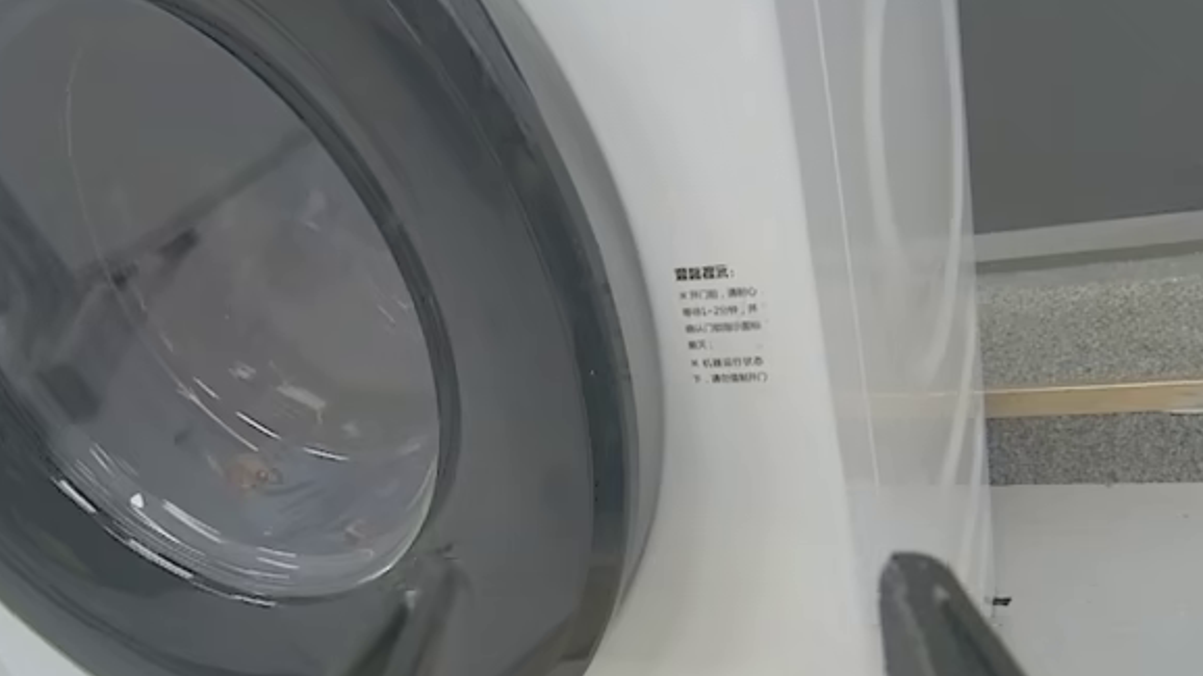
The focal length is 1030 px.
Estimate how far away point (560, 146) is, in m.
0.345
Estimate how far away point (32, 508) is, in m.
0.575
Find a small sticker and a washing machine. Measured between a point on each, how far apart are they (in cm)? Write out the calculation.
Small sticker: at (712, 288), depth ≈ 38.0 cm
Washing machine: at (306, 59), depth ≈ 35.7 cm
Difference across the image ≈ 16.2 cm
Depth difference = 38.0 - 35.7 = 2.3 cm
Distance = √(difference across the image² + depth difference²) = √(16.2² + 2.3²) = 16.4 cm
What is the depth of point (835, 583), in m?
0.428
